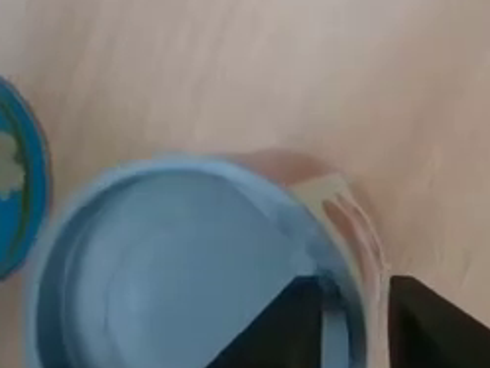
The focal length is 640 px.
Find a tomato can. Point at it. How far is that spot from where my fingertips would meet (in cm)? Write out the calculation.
Where the fingertips would meet: at (349, 301), depth: about 11.0 cm
Tomato can: at (187, 235), depth: about 12.5 cm
Ahead = object depth - fingertip depth = 12.5 - 11.0 = 1.5 cm
Right of the fingertips: about -3.0 cm
Down from the fingertips: about -1.0 cm
Distance = sqrt(ahead^2 + right^2 + down^2) = sqrt(1.5^2 + (-3.0)^2 + (-1.0)^2) = 3.5 cm
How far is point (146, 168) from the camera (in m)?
0.118
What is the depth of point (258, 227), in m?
0.121
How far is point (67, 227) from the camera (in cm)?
12.5
